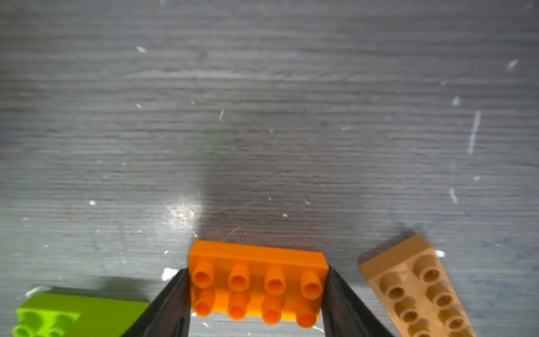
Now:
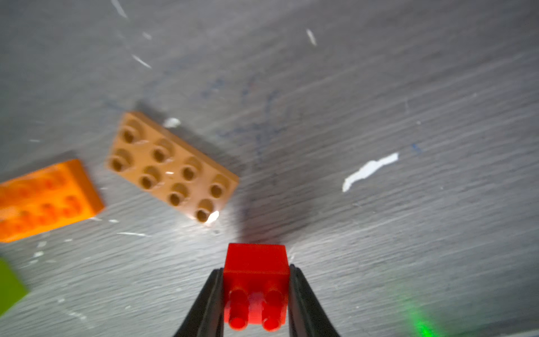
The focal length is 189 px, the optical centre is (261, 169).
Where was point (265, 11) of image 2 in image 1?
out of view
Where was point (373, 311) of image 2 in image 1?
out of view
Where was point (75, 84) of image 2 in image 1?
[371, 185]
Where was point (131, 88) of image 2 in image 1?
[424, 212]
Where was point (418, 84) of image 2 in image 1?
out of view
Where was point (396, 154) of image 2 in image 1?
out of view
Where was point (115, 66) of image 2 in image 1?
[425, 188]
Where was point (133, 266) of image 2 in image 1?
out of view
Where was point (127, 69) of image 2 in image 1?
[434, 195]
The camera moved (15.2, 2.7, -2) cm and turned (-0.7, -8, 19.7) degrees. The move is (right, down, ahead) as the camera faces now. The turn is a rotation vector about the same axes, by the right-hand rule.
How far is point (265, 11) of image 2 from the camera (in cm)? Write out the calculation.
In image 1: out of view, so can't triangulate
Estimated depth ≈ 8.3 cm
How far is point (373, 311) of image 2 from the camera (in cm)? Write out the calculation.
In image 1: out of view, so can't triangulate
Estimated depth ≈ 13.3 cm
